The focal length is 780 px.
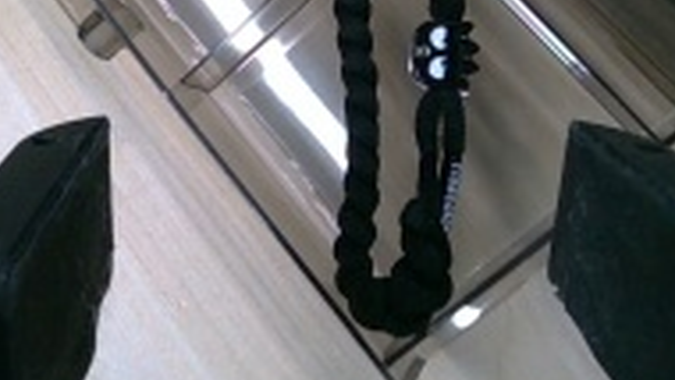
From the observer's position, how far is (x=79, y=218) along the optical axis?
0.088m

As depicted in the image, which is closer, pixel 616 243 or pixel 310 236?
pixel 616 243

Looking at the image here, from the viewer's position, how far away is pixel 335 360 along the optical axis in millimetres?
192

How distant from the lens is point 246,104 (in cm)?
19.9

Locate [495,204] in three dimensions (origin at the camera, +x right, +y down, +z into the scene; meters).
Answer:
(0.037, 0.003, 0.193)

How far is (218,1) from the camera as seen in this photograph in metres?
0.203

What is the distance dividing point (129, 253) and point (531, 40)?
0.378 feet

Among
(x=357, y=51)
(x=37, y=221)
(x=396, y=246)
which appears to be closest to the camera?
(x=37, y=221)

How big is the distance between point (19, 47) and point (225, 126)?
64 mm

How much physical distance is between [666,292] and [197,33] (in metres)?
0.147

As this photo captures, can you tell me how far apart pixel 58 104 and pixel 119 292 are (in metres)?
0.053

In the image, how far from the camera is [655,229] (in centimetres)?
8.5

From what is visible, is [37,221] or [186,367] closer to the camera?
[37,221]

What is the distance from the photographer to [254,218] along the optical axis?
197 mm

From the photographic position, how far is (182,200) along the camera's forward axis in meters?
0.198

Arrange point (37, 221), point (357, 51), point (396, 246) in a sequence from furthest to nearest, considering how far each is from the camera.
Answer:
point (396, 246), point (357, 51), point (37, 221)

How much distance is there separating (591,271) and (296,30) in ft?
0.396

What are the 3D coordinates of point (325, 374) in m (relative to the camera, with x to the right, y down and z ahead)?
(-0.004, 0.044, 0.192)

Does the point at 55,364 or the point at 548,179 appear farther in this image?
the point at 548,179

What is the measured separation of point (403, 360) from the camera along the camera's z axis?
0.150 meters

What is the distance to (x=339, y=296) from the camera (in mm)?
161

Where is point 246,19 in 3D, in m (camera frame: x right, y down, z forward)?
(-0.024, -0.046, 0.202)
